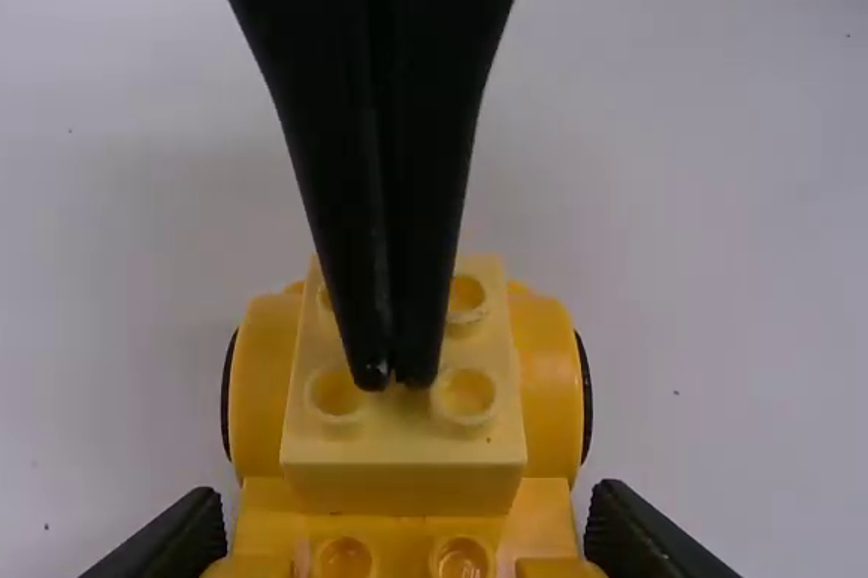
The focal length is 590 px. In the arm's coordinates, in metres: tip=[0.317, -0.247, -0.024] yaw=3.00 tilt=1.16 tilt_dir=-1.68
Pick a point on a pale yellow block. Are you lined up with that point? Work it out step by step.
Pale yellow block: at (405, 445)
Where the gripper would land, going straight down: (405, 517)
Offset right in the picture ≈ 0.002 m
Offset up in the picture ≈ -0.002 m
Picture right, in the arm's axes = (cos(yaw), sin(yaw)) = (cos(3.00), sin(3.00)) = (-0.990, 0.141)
Picture up, in the arm's axes = (-sin(yaw), cos(yaw)) = (-0.141, -0.990)
Move = offset right × picture right + offset up × picture up = 0.002 × (-0.990, 0.141) + (-0.002) × (-0.141, -0.990) = (-0.002, 0.002) m
Goal = tip + move = (0.317, -0.247) + (-0.002, 0.002) = (0.315, -0.245) m
Distance to move = √((-0.002)² + 0.002²) = 0.003 m
Lined up (within 0.02 m)? 0.003 < 0.02, so yes
